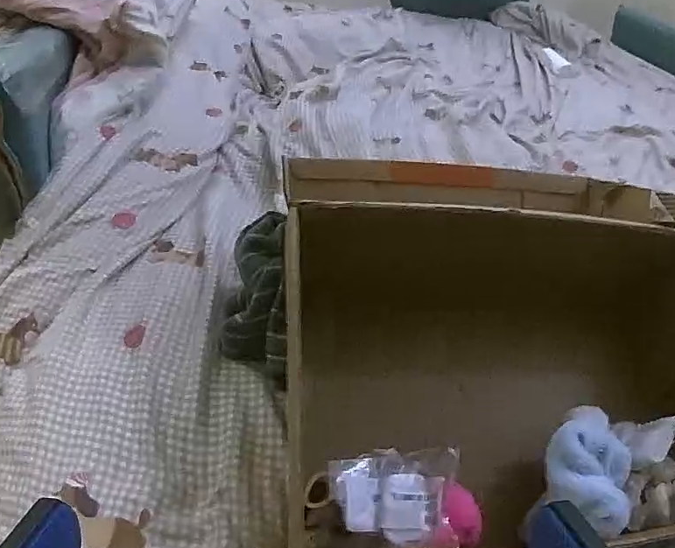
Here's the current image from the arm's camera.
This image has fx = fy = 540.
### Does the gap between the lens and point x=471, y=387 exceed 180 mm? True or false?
true

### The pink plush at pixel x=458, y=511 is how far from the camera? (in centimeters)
Roughly 26.5 cm from the viewpoint.

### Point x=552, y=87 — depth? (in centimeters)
The camera is 110.5 cm from point x=552, y=87.

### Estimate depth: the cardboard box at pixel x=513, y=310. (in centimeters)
38.4 cm, roughly.

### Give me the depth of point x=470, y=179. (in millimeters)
477 mm from the camera.

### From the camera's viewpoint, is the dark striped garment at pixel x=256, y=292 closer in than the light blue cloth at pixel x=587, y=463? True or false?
false

